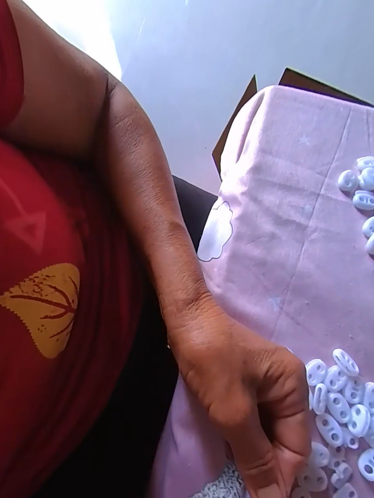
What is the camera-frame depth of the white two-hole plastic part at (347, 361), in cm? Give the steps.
Opposite edges: (333, 350), (358, 375)
True size across the line of sight ≈ 2.9 cm
Size in pixels = sqrt((358 - 333)^2 + (375 - 350)^2) = 35 px
Focal length ≈ 250 px
Distance = focal length * true size / size in pixels = 250 * 2.9 / 35 = 20.7 cm
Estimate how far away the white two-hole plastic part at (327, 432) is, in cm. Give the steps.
Opposite edges: (318, 415), (341, 445)
True size across the line of sight ≈ 3.0 cm
Size in pixels = sqrt((341 - 318)^2 + (445 - 415)^2) = 38 px
Distance = focal length * true size / size in pixels = 250 * 3.0 / 38 = 19.7 cm
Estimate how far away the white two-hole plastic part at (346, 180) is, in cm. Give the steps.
Opposite edges: (348, 169), (348, 192)
True size across the line of sight ≈ 2.3 cm
Size in pixels = 192 - 169 = 23 px
Distance = focal length * true size / size in pixels = 250 * 2.3 / 23 = 25.0 cm
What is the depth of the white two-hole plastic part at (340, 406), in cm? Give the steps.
Opposite edges: (330, 392), (345, 423)
True size across the line of sight ≈ 2.8 cm
Size in pixels = sqrt((345 - 330)^2 + (423 - 392)^2) = 34 px
Distance = focal length * true size / size in pixels = 250 * 2.8 / 34 = 20.6 cm
